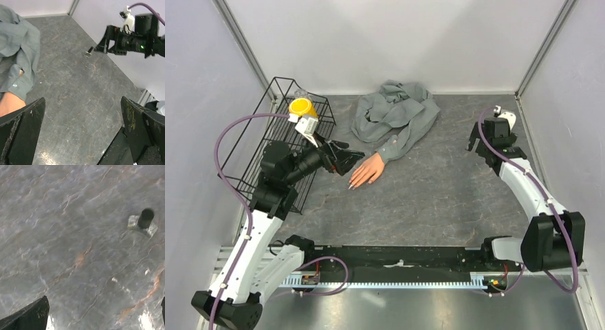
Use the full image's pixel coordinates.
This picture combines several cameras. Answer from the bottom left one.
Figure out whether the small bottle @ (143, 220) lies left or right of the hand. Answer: right
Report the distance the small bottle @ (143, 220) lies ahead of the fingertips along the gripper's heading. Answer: 12.4 centimetres
